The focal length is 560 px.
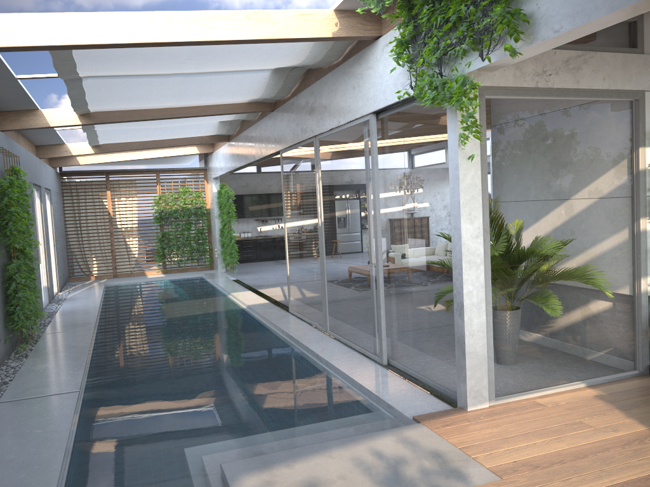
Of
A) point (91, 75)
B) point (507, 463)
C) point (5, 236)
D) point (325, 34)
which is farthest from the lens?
point (5, 236)

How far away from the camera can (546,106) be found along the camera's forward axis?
484 cm

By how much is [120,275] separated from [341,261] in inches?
441

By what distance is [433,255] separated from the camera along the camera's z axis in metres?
5.17

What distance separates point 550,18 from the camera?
3.46 m

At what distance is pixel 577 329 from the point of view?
5074 mm

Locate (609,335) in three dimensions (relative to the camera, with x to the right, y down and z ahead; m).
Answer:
(2.63, 0.85, 5.20)

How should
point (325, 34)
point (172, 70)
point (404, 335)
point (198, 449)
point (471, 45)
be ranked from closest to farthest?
point (471, 45) < point (198, 449) < point (325, 34) < point (404, 335) < point (172, 70)

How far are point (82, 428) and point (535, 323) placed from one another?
407 cm

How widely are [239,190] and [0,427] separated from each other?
1476cm

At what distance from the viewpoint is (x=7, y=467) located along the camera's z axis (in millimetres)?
4066

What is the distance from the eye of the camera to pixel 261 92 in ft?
27.6

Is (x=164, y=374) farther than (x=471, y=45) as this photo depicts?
Yes

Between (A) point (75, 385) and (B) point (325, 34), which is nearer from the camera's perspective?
(B) point (325, 34)

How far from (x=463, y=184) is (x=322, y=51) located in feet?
9.19

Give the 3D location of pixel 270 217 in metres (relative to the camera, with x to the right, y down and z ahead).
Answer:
(-1.91, -0.90, 19.62)

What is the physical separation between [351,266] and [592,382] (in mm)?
2893

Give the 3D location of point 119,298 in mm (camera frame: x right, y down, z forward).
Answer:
(-4591, 1242, 12584)

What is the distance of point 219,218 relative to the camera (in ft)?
53.3

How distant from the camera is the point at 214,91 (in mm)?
8032

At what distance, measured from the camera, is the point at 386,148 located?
591 cm

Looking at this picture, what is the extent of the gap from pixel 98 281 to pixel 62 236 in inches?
61.9

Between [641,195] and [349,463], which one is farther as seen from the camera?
[641,195]
